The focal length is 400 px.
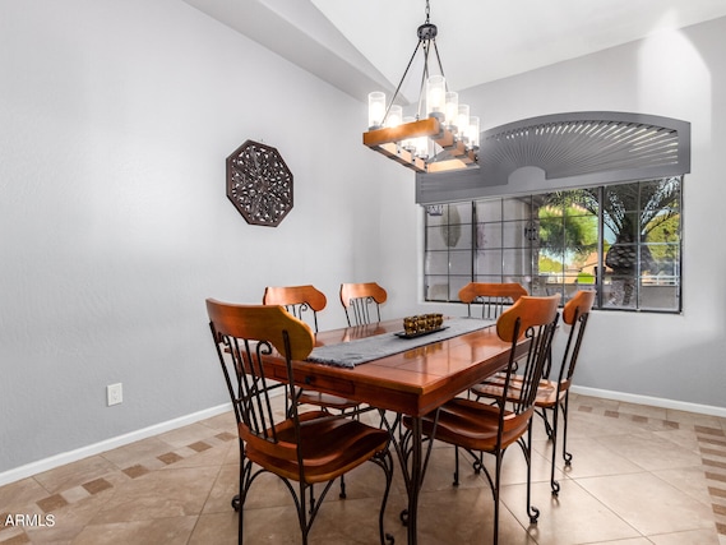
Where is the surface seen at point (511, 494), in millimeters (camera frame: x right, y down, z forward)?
(708, 1060, 1912)

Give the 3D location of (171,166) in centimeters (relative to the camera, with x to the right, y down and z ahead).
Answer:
(-131, -72, 280)

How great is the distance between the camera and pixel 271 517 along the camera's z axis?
1772 mm

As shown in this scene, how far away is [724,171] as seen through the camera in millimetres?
2889

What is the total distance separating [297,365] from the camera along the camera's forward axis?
156cm

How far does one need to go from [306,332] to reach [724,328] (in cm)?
331

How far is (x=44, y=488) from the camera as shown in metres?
2.07

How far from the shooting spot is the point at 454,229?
4.41 meters

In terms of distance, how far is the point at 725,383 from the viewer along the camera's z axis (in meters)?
2.89

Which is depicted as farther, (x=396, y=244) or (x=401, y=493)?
(x=396, y=244)

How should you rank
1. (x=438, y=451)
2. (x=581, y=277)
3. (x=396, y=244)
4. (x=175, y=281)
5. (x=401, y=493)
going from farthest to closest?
(x=396, y=244)
(x=581, y=277)
(x=175, y=281)
(x=438, y=451)
(x=401, y=493)

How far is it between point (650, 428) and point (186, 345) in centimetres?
326

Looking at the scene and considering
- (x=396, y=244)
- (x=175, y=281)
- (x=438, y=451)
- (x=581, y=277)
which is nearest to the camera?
(x=438, y=451)

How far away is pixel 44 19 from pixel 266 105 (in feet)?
4.97

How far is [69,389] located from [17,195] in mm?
1089

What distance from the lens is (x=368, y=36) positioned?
3.64 meters

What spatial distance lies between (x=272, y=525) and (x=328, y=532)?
0.81ft

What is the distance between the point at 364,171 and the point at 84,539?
376 centimetres

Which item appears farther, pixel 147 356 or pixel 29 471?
pixel 147 356

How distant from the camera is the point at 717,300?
2917mm

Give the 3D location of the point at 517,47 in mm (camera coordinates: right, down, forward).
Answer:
(1355, -1967, 3507)

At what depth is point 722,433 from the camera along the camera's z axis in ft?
8.52

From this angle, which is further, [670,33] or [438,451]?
[670,33]
